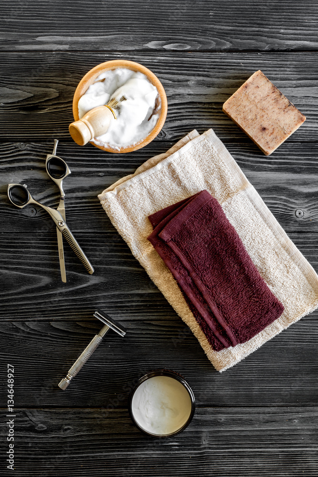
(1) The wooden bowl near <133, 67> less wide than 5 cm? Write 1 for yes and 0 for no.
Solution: 0
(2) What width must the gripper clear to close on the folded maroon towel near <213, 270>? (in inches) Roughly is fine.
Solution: Approximately 3 in.
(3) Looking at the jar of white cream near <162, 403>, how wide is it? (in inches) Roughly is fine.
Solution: Approximately 3 in.
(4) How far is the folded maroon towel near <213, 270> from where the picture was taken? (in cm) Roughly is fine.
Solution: Approximately 46 cm.
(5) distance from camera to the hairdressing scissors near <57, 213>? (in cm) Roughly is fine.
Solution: Approximately 49 cm.
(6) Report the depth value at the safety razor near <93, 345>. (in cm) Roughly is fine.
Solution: Approximately 48 cm.
